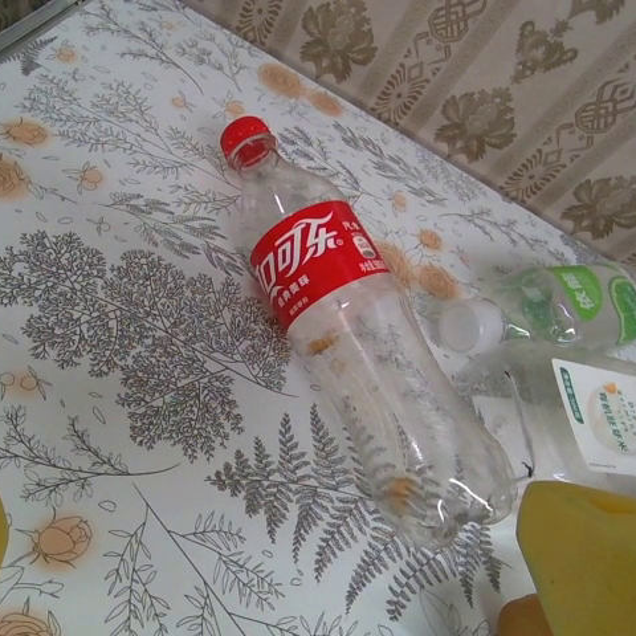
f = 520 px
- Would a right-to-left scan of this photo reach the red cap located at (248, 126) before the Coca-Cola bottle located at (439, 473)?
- no
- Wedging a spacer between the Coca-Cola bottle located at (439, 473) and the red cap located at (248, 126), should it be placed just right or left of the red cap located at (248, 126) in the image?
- right
